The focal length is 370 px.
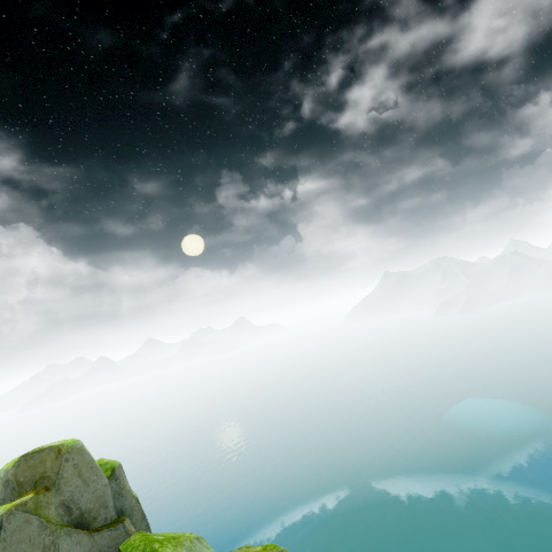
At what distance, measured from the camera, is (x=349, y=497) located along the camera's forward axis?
7989 centimetres

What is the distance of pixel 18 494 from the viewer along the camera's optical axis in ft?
37.2

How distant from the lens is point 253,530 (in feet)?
264

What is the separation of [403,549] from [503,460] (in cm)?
3002

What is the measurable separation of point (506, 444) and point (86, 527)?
9154 centimetres

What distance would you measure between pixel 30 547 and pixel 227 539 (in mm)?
82274

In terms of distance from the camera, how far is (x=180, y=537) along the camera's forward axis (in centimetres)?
1159

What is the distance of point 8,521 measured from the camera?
1035 centimetres

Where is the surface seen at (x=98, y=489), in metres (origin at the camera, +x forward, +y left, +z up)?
(12.43, 5.52, -6.68)

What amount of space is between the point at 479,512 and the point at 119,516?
76.1m

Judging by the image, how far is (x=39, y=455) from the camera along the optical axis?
1197 cm

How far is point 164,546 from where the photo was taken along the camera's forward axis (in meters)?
10.7

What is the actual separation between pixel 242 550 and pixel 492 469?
87316mm

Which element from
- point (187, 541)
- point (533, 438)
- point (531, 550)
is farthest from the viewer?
point (533, 438)

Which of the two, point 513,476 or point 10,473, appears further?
point 513,476

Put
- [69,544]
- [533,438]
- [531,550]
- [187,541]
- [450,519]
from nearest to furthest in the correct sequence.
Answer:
[69,544] → [187,541] → [531,550] → [450,519] → [533,438]

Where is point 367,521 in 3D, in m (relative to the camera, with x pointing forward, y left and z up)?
(71.85, -18.07, -46.52)

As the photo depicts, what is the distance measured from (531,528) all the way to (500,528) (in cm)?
493

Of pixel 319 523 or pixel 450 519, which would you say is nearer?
pixel 450 519

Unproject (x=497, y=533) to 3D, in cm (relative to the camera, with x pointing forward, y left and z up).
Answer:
(6187, -3763, -4290)

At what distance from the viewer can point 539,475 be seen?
70468 mm

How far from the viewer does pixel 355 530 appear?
7051 centimetres

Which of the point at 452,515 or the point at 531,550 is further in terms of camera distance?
the point at 452,515
